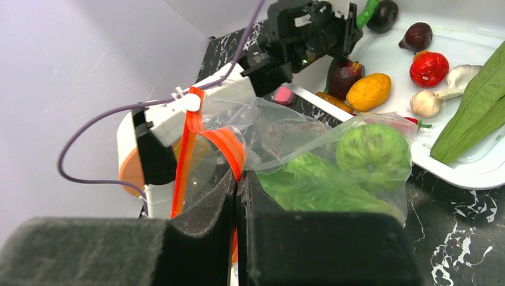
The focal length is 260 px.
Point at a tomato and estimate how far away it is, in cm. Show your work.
Position in the image: (429, 67)
Edge pixels: (426, 87), (432, 52)
Apparent span = √((432 − 426)² + (87 − 52)²) = 36 px
Actual span ≈ 6.1 cm
Depth = focal length × actual span / apparent span = 260 × 6.1 / 36 = 44.1 cm
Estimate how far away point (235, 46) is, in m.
0.947
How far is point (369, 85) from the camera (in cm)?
49.1
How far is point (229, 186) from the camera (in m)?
0.115
